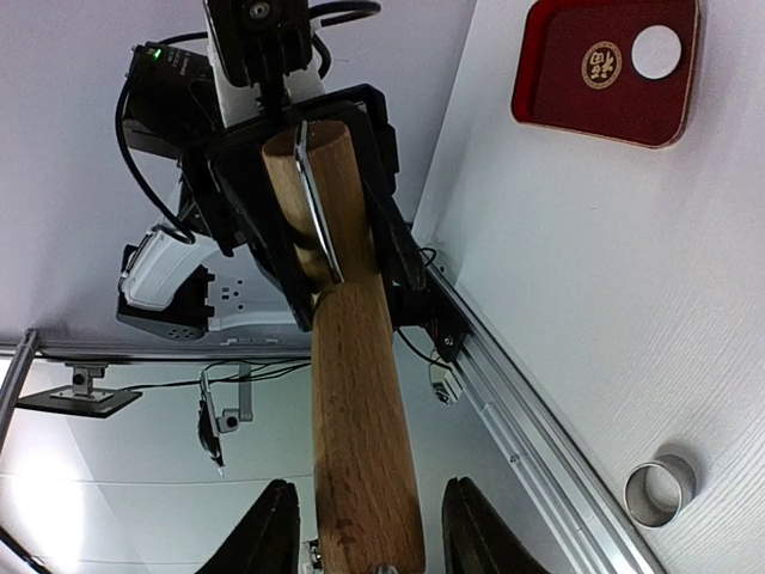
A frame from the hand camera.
From the hand camera's perspective, the small dough is offset from the gripper centerline by 16.4 cm up.
The left/right gap between the gripper fingers and the wooden roller measures 0.4 cm to the left.
To be in line with the small dough, the fingertips should slide 26.0 cm to the right.
Ignoring sideways offset, the small dough is ahead of the fingertips along the tool axis by 28.0 cm.
